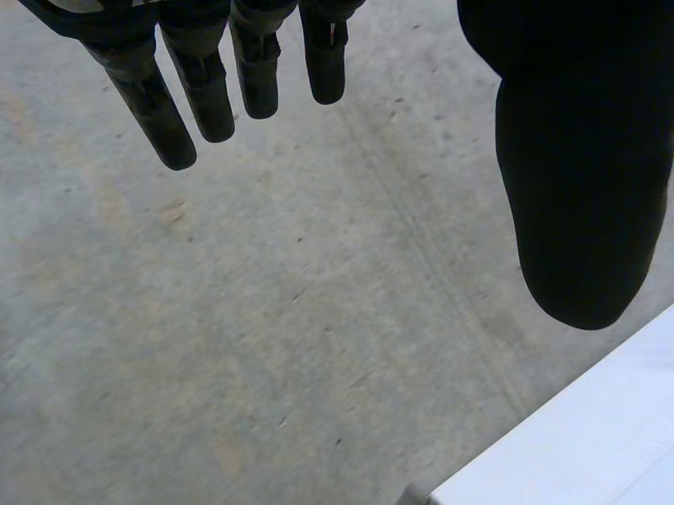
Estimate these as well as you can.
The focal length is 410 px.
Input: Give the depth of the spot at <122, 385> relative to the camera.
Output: 16.5 in.
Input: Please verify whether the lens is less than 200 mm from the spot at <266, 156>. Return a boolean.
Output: False
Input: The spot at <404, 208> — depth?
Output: 20.5 in.
